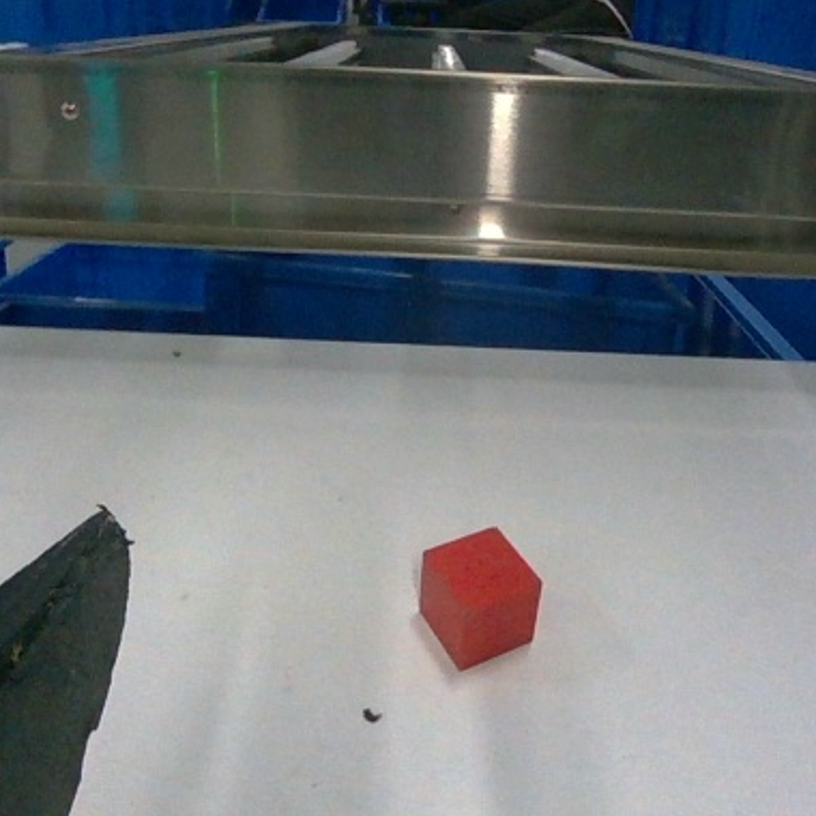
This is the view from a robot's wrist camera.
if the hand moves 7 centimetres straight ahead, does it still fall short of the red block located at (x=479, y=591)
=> yes
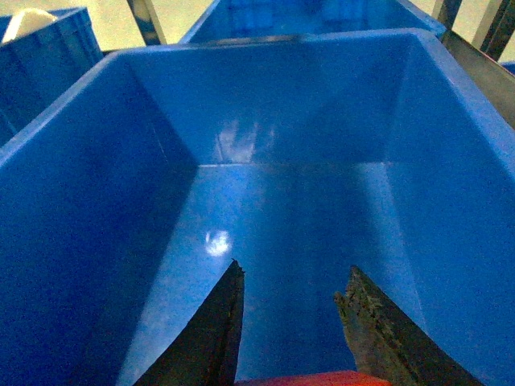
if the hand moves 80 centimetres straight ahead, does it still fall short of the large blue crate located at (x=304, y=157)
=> no
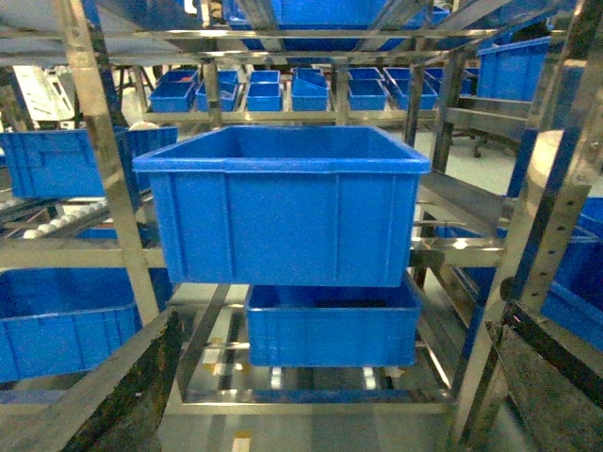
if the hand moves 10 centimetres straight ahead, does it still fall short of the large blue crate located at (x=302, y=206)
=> yes
